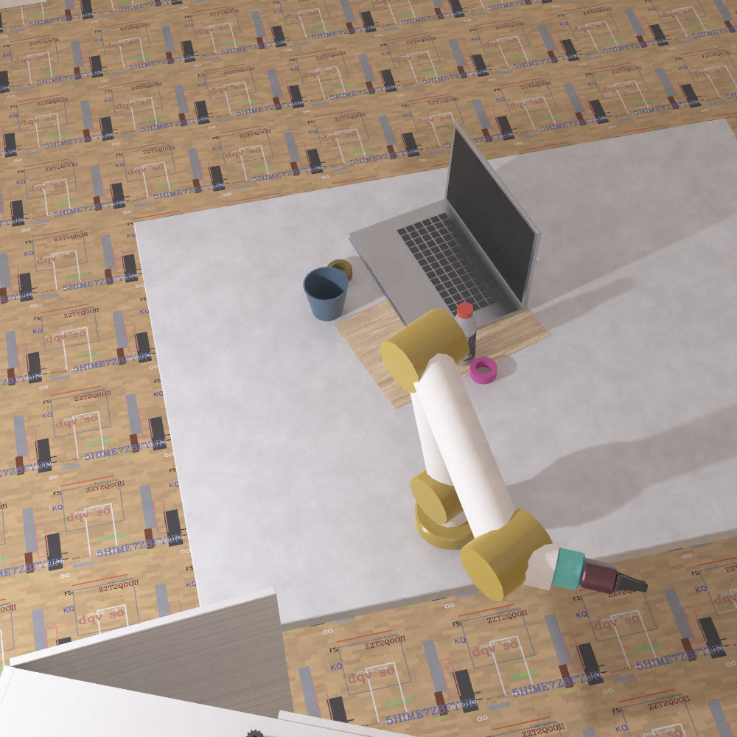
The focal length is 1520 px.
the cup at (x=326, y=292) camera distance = 9.9 ft
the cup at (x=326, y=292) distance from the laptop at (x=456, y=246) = 0.9 ft
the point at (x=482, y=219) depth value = 9.9 ft
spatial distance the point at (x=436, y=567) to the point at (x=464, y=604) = 2.2 ft
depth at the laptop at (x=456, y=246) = 10.1 ft
